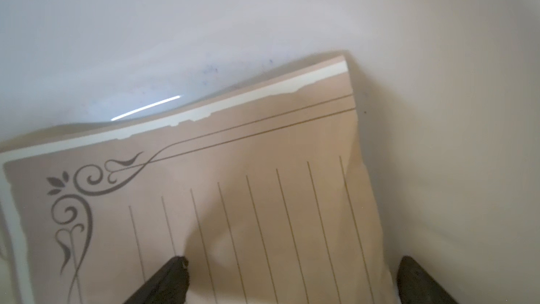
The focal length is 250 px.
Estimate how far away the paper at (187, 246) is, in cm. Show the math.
Actual span ≈ 15.3 cm
Opposite edges: (16, 288), (374, 201)
Apparent span = √((374 − 16)² + (288 − 201)²) = 368 px
Distance from the camera = focal length × actual span ÷ apparent span = 250 × 15.3 ÷ 368 = 10.4 cm
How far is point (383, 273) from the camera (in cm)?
10.2
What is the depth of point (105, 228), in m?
0.10
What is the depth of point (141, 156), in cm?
10.2
